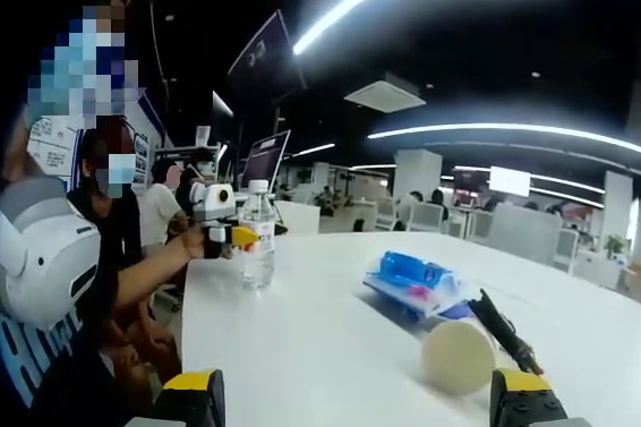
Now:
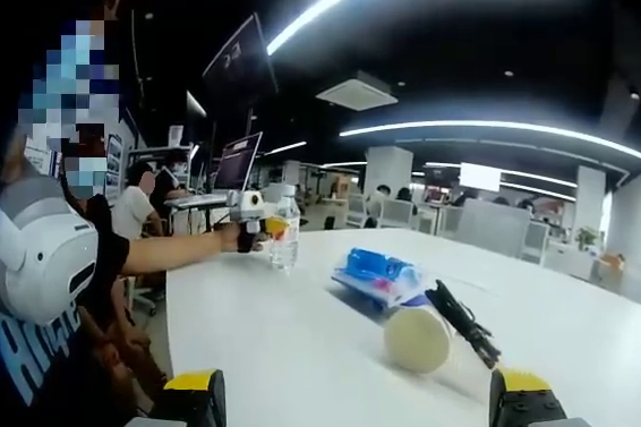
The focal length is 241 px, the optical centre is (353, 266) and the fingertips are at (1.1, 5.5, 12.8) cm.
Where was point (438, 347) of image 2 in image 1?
[483, 366]
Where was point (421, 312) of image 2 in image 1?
[466, 325]
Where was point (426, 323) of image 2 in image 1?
[471, 339]
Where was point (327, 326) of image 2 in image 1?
[358, 337]
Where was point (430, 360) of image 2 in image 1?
[473, 381]
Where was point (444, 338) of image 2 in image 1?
[489, 357]
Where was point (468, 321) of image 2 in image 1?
[516, 337]
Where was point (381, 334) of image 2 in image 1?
[417, 348]
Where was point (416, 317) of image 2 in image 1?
[460, 332]
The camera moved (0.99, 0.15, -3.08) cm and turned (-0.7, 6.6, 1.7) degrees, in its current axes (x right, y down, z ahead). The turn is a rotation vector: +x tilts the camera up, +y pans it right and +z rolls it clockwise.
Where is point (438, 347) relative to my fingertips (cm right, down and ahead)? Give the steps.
In image 1: (483, 366)
Lens distortion: too large to triangulate
Depth ≈ 21.7 cm
Right of the camera ≈ 8.4 cm
Down from the camera ≈ 8.0 cm
Offset = (right, down, depth) - fingertips = (8.4, 8.0, 21.7) - (1.1, 5.5, 12.8) = (7.3, 2.5, 8.9) cm
If I closed now, would that point be between the fingertips? no
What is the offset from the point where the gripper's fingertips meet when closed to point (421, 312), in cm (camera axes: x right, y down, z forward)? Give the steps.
In image 1: (466, 325)
Lens distortion: too large to triangulate
Depth ≈ 22.6 cm
Right of the camera ≈ 6.7 cm
Down from the camera ≈ 4.5 cm
Offset = (right, down, depth) - fingertips = (6.7, 4.5, 22.6) - (1.1, 5.5, 12.8) = (5.6, -1.0, 9.8) cm
If I closed now, would that point be between the fingertips? no
